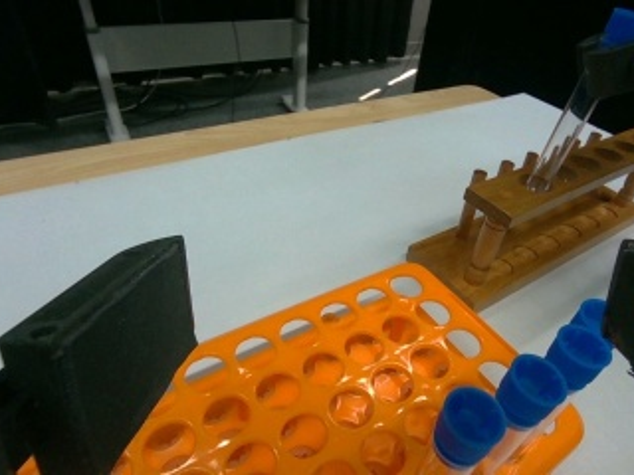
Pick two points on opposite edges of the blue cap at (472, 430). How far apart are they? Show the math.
Real span ≈ 1.5 cm
Endpoints: (441, 414), (495, 442)
Apparent span = √((495 - 441)² + (442 - 414)²) = 61 px
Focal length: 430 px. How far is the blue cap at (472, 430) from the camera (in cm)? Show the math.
Distance = focal length × real span / apparent span = 430 × 1.5 / 61 = 10.6 cm
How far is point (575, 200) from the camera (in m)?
0.40
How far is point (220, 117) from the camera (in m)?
1.88
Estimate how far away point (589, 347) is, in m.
0.13
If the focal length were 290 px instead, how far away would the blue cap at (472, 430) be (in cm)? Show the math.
Distance = focal length × real span / apparent span = 290 × 1.5 / 61 = 7.1 cm
